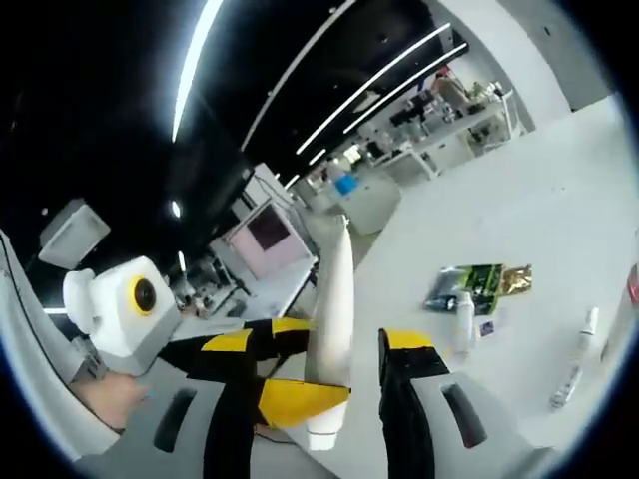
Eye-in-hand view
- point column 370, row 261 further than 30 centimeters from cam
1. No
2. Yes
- 2
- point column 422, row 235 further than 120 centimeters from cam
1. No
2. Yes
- 1
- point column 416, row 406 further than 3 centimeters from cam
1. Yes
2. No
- 1
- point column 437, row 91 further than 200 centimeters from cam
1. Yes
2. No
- 1
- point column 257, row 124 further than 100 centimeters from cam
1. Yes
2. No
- 1
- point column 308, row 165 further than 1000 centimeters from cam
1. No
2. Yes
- 1
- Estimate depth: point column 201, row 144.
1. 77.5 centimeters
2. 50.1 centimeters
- 2
